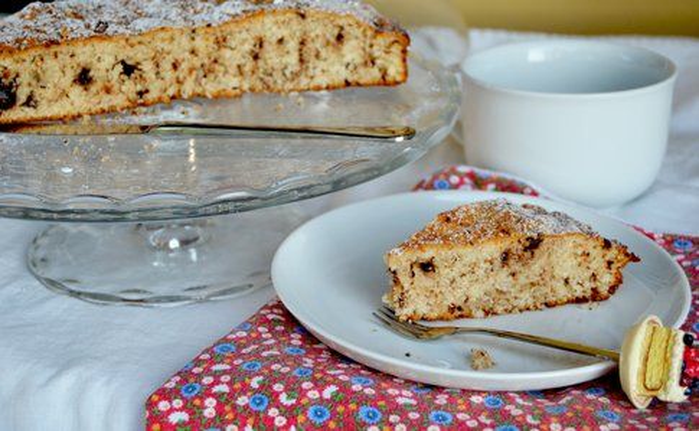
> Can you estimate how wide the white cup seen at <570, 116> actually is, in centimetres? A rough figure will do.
12 centimetres
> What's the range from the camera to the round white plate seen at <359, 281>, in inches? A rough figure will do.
29 inches
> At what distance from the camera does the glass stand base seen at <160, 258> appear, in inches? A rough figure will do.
32 inches
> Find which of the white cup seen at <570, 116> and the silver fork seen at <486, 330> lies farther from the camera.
the white cup
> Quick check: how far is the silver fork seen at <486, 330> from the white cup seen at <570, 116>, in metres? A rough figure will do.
0.20 metres
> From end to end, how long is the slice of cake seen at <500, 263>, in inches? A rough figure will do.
4 inches
